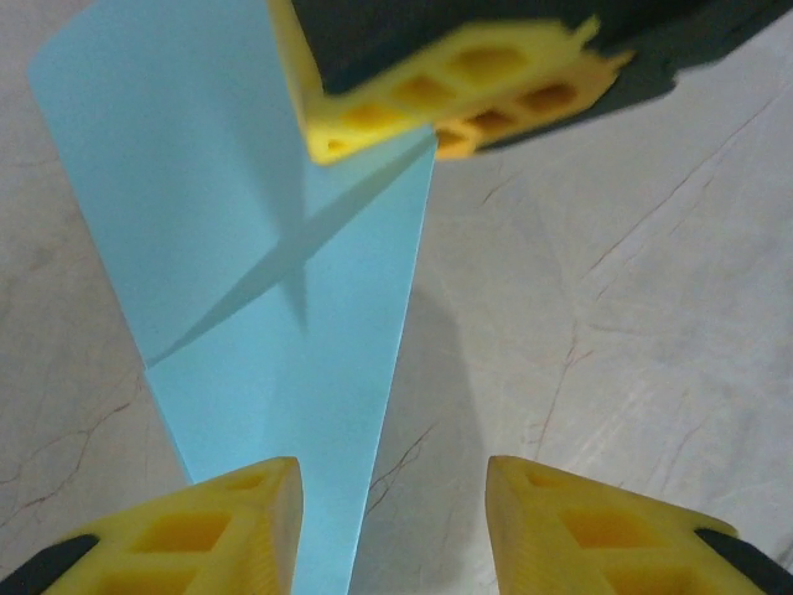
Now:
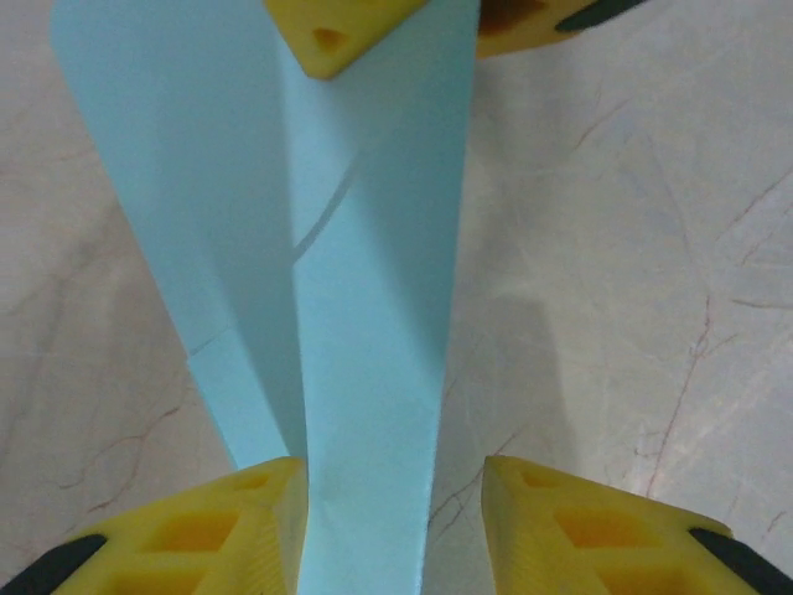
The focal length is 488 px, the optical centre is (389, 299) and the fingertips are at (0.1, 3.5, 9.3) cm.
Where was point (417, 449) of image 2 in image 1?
[365, 447]
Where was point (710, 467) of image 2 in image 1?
[574, 450]
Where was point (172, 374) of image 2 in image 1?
[126, 372]
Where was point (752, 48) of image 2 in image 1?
[605, 146]
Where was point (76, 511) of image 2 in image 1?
[10, 506]
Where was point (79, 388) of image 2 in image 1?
[23, 384]
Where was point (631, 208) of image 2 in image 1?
[521, 253]
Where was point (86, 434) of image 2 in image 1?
[27, 429]
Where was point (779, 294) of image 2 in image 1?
[622, 322]
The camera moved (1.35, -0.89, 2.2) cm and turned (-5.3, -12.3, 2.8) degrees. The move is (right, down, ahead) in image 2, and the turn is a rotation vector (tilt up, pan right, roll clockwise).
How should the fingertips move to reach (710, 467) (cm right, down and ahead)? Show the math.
Match in image 1: (574, 450)
Lens distortion: small
Corrected for the turn = (574, 450) rotated by (5.3, 12.3, -2.8) degrees = (707, 403)
Shift in y = 403 - 467 = -64 px
Pixels from centre = 403 - 299 = 104 px
Depth = (focal length · move down - pixels from centre · move ahead) / shift = (488 · (-0.89) - 104 · 2.2) / (-64) = (-434.32 - 228.8) / (-64) = -663.12 / (-64) = 10.4 cm
Right of the camera = (x - centre x) · depth / focal length = (710 - 389) · 10.4 / 488 = 6.8 cm
Down from the camera = (y - centre y) · depth / focal length = (467 - 299) · 10.4 / 488 = 3.6 cm
Offset = (right, down, depth) - fingertips = (6.8, 3.6, 10.4) - (0.1, 3.5, 9.3) = (6.7, 0.1, 1.1) cm
Would closing now pinch that exact spot? no
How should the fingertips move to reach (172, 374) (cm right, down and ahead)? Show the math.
Match in image 1: (126, 372)
Lens distortion: small
Corrected for the turn = (126, 372) rotated by (5.3, 12.3, -2.8) degrees = (253, 331)
Shift in x = 253 - 172 = 81 px
Pixels from centre = 253 - 389 = -136 px
Depth = (focal length · move right - pixels from centre · move ahead) / shift = (488 · 1.35 - (-136) · 2.2) / 81 = (658.8 - (-299.2)) / 81 = 958 / 81 = 11.8 cm
Right of the camera = (x - centre x) · depth / focal length = (172 - 389) · 11.8 / 488 = -5.2 cm
Down from the camera = (y - centre y) · depth / focal length = (374 - 299) · 11.8 / 488 = 1.8 cm
Offset = (right, down, depth) - fingertips = (-5.2, 1.8, 11.8) - (0.1, 3.5, 9.3) = (-5.3, -1.7, 2.5) cm
Would closing now pinch that exact spot? no
